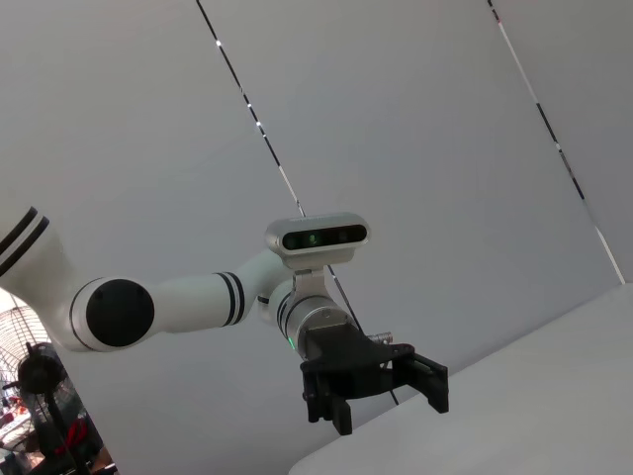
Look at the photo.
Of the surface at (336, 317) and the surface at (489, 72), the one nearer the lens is the surface at (336, 317).
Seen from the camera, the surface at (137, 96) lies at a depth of 875 millimeters.
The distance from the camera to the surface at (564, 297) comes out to 948 millimeters.
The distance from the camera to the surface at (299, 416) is 905 millimeters.
